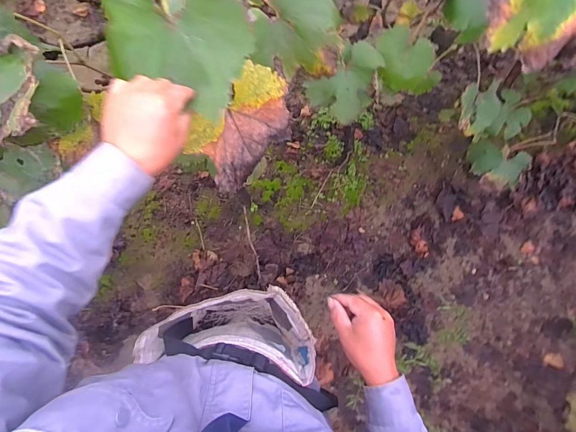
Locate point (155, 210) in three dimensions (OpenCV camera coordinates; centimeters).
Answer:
(-60.5, -2.4, 152.5)

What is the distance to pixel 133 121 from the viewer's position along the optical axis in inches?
15.13

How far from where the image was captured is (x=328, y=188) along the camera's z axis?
1.547m

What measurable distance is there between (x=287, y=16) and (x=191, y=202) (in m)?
1.078

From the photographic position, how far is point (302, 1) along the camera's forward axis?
1.994ft

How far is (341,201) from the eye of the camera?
1.540m

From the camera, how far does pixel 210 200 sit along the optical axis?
1.552 metres

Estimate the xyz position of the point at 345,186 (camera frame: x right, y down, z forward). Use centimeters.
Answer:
(26.6, -13.5, 154.7)

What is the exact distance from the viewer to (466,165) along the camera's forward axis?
154.3 cm

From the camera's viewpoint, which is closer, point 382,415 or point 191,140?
point 382,415

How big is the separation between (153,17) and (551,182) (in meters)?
1.676

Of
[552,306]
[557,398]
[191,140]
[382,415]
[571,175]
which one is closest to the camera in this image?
[382,415]

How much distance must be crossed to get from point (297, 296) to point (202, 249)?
462 millimetres

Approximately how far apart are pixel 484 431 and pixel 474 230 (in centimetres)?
75.9

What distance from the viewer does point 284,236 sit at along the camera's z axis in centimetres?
150.4

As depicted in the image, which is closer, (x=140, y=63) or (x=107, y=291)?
(x=140, y=63)

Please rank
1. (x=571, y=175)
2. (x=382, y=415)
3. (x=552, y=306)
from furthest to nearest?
1. (x=571, y=175)
2. (x=552, y=306)
3. (x=382, y=415)

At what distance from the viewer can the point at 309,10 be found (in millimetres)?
611

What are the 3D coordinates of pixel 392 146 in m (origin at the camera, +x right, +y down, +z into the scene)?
(0.515, -0.343, 1.648)

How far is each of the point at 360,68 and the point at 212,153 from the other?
0.435m

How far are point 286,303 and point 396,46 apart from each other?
26.71 inches

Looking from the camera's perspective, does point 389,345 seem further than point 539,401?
No

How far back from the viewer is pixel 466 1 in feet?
2.407
